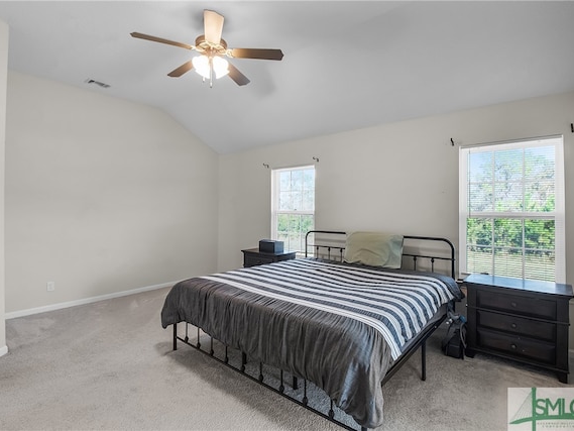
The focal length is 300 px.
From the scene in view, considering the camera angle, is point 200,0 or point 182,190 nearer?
point 200,0

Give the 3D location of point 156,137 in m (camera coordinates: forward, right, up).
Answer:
(4.85, -2.08, 1.24)

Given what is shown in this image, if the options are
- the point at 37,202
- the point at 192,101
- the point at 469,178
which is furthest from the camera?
the point at 192,101

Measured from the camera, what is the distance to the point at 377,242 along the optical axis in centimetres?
344

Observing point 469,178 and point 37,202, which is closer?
point 469,178

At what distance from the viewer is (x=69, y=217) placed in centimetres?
400

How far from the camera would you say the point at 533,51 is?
2.41 metres

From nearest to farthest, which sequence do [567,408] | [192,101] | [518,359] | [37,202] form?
[567,408], [518,359], [37,202], [192,101]

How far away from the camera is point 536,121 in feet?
9.08

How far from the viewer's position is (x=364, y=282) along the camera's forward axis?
2.70 metres

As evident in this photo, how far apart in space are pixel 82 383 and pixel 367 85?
3.69m

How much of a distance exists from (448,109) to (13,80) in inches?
193

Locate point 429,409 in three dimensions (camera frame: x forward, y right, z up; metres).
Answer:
(1.96, 0.93, -1.26)

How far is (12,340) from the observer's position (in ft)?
9.68

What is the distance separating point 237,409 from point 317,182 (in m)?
3.04

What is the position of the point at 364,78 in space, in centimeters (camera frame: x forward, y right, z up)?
(316, 81, 143)

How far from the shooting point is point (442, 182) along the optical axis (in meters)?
3.28

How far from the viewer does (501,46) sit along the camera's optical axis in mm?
2446

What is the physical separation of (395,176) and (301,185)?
1.53 meters

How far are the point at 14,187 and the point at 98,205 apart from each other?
2.97 feet

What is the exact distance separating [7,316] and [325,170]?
13.9 ft

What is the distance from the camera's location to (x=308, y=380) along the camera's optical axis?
1.74 metres
